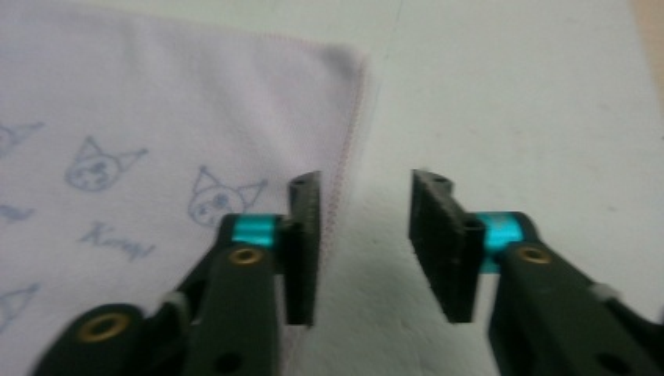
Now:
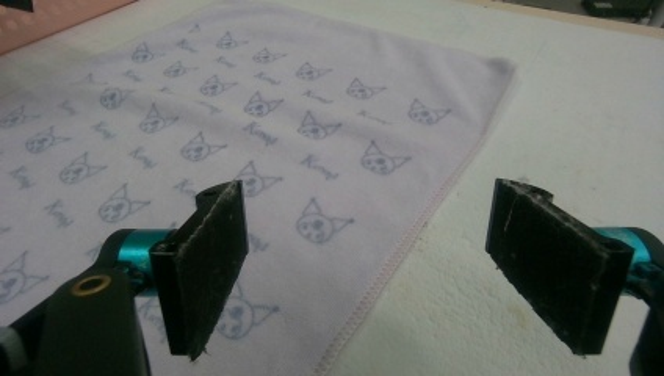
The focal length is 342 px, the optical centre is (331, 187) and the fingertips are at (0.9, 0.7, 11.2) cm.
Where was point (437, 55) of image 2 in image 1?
[239, 55]
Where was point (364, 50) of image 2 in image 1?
[108, 65]
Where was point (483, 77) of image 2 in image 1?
[318, 89]
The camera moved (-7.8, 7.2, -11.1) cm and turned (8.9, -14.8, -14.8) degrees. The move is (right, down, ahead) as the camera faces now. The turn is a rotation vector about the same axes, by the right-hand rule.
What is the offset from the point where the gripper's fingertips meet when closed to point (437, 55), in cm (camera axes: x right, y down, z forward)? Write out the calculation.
Same point in image 1: (239, 55)
Lens distortion: small
With the camera's turn undone = (239, 55) rotated by (-8.9, 14.8, 14.8) degrees = (358, 108)
Parallax in x = 358 - 437 = -79 px
Pixels from centre = 358 - 331 = 27 px
Depth = (focal length × move right - pixels from centre × move ahead) / parallax = (342 × (-7.8) - 27 × (-11.1)) / (-79) = (-2667.6 - (-299.7)) / (-79) = -2367.9 / (-79) = 30.0 cm
Right of the camera ≈ 9.4 cm
Down from the camera ≈ -11.7 cm
Offset = (right, down, depth) - fingertips = (9.4, -11.7, 30.0) - (0.9, 0.7, 11.2) = (8.5, -12.4, 18.8) cm
Between the fingers? no
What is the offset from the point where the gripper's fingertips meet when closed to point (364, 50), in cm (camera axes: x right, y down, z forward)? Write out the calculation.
Same point in image 1: (108, 65)
Lens distortion: small
With the camera's turn undone = (108, 65) rotated by (-8.9, 14.8, 14.8) degrees = (249, 97)
Parallax in x = 249 - 364 = -115 px
Pixels from centre = 249 - 331 = -82 px
Depth = (focal length × move right - pixels from centre × move ahead) / parallax = (342 × (-7.8) - (-82) × (-11.1)) / (-115) = (-2667.6 - 910.2) / (-115) = -3577.8 / (-115) = 31.1 cm
Right of the camera = (x - centre x) × depth / focal length = (364 - 331) × 31.1 / 342 = 3.0 cm
Down from the camera = (y - centre y) × depth / focal length = (50 - 187) × 31.1 / 342 = -12.5 cm
Offset = (right, down, depth) - fingertips = (3.0, -12.5, 31.1) - (0.9, 0.7, 11.2) = (2.1, -13.2, 19.9) cm
Between the fingers? no
